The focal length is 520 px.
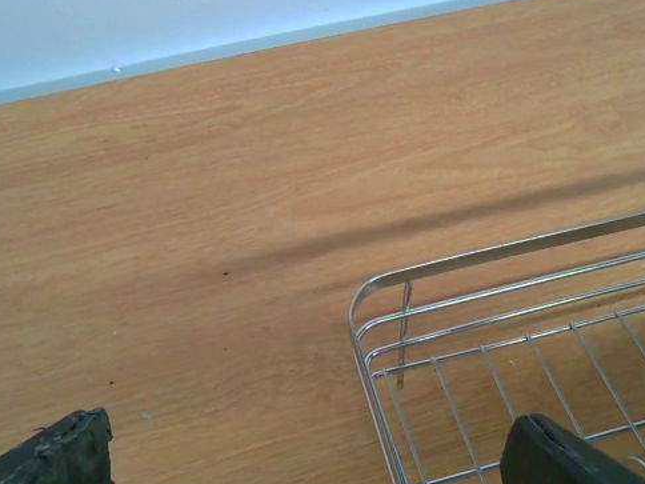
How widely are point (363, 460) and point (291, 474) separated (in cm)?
4.2

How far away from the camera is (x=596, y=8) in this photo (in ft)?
1.711

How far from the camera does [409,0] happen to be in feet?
1.771

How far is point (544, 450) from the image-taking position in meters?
0.079

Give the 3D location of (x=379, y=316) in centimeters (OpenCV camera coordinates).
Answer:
(3.7, 5.0, 34.6)

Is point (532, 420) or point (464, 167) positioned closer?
point (532, 420)

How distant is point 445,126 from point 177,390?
11.56 inches

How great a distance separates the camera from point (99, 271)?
0.362m

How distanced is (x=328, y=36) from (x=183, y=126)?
16.8 cm

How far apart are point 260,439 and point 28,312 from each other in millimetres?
182

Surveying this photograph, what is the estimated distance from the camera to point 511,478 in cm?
9.2

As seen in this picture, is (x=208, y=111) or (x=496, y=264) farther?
(x=208, y=111)

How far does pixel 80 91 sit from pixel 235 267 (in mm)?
238

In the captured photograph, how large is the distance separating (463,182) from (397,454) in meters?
0.211

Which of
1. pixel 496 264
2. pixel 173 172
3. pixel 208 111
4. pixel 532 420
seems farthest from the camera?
pixel 208 111

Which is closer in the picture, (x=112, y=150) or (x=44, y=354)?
(x=44, y=354)

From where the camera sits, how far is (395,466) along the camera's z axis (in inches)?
11.42

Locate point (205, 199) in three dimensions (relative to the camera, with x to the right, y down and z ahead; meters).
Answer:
(-0.089, -0.032, 0.397)

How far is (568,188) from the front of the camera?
0.403 m

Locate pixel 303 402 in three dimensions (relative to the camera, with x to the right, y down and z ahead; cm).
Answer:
(-1.2, 9.7, 31.4)

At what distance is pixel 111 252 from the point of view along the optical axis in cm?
37.0

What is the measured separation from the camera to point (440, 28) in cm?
50.6

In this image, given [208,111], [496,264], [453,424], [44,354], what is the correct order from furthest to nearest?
1. [208,111]
2. [496,264]
3. [44,354]
4. [453,424]
